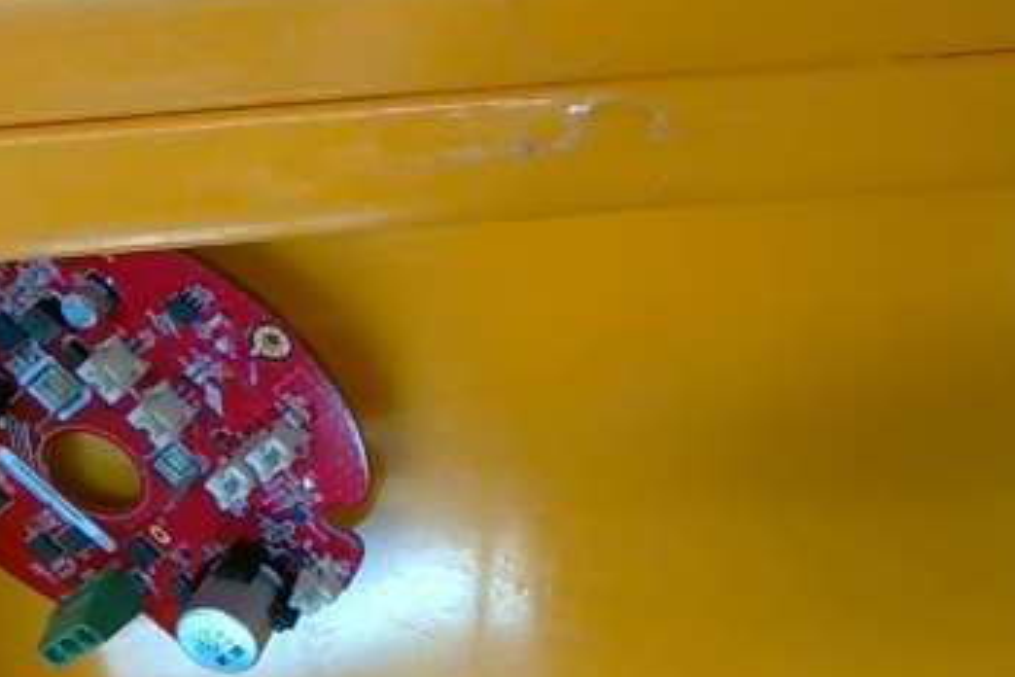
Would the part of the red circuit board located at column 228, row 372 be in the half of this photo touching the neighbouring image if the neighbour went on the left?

Yes

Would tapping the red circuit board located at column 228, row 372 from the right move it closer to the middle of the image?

No

